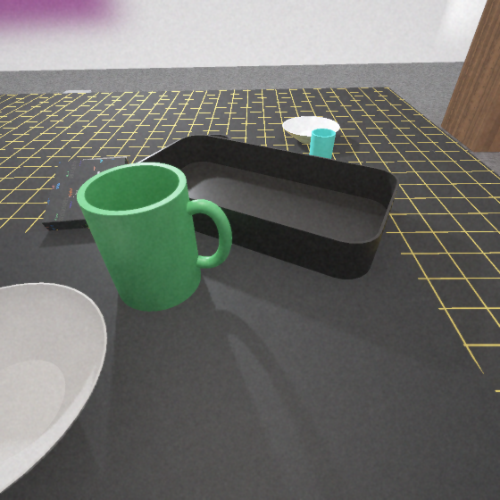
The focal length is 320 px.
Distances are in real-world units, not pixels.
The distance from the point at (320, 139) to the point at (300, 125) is 5.3 inches.
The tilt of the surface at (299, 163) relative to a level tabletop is 90°.
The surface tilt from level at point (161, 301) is 89°.
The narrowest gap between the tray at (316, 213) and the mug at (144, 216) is 1.4 inches.
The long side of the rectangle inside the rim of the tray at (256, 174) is 10.9 inches.
